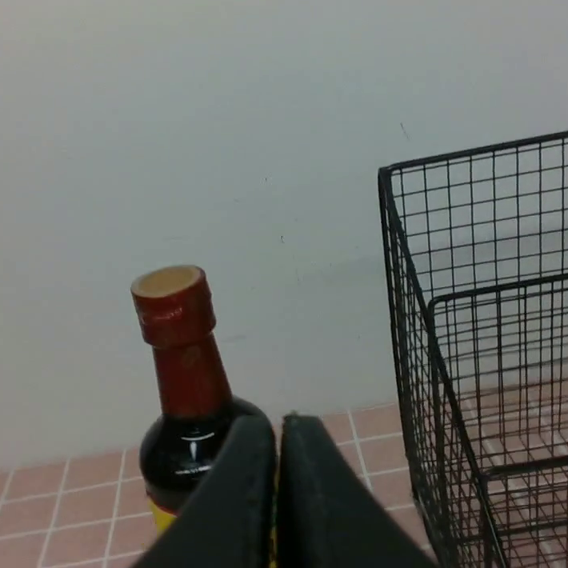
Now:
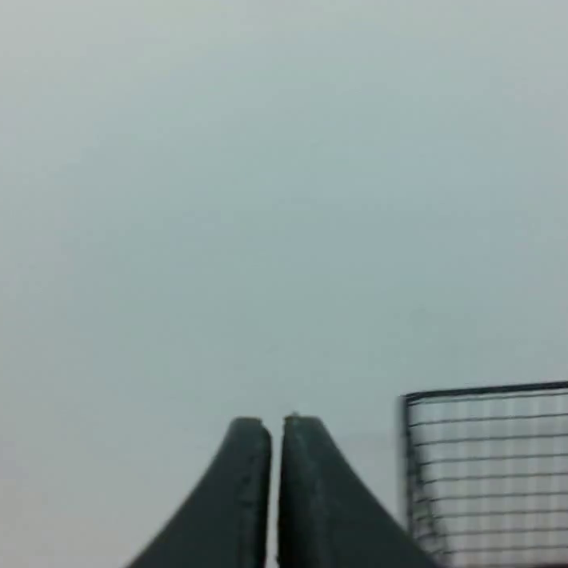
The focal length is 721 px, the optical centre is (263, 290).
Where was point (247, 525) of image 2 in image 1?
on the gripper
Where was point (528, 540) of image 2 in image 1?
[548, 350]
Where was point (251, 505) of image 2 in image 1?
on the gripper
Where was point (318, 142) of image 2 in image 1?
out of view
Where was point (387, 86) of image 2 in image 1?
out of view
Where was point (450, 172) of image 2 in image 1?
out of view
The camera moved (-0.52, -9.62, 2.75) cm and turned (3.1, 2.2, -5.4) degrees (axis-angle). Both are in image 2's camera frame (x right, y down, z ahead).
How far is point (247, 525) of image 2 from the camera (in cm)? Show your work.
Match in image 1: it moves with the camera, so can't triangulate
Estimated depth ~ 8.2 cm
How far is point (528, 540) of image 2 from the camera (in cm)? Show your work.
Match in image 1: (548, 350)
Lens distortion: small
Without the rotation = (548, 350) rotated by (-3.1, -2.2, 5.4) degrees = (510, 413)
Disparity in y = 413 - 540 = -127 px
Pixels from centre = 413 - 290 = 123 px
Depth = (focal length * move down - pixels from centre * move ahead) / disparity = (721 * (-9.62) - 123 * 2.75) / (-127) = (-6936.02 - 338.25) / (-127) = -7274.27 / (-127) = 57.3 cm
